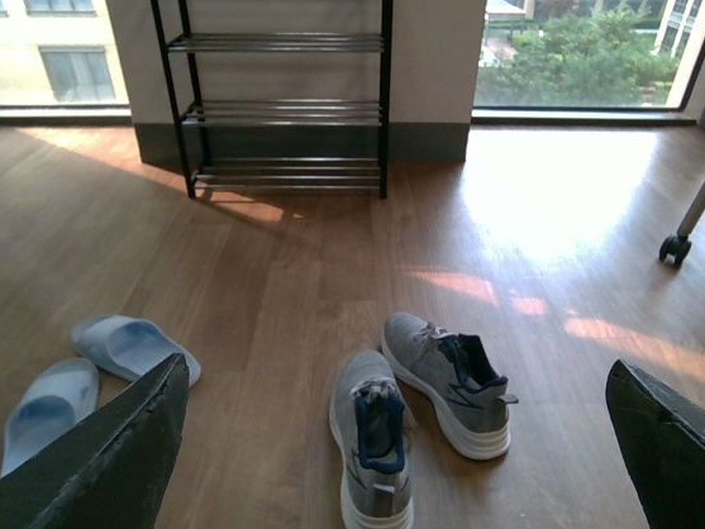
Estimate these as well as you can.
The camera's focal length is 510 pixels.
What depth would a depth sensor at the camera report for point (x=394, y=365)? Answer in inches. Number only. 29.5
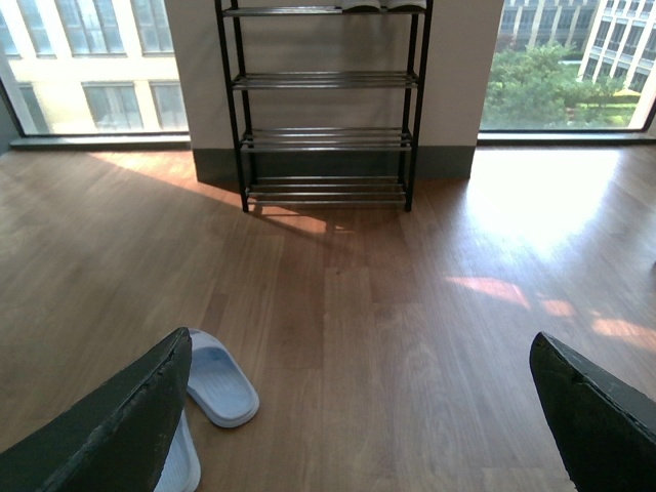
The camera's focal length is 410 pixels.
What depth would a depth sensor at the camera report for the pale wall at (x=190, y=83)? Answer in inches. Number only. 48.1
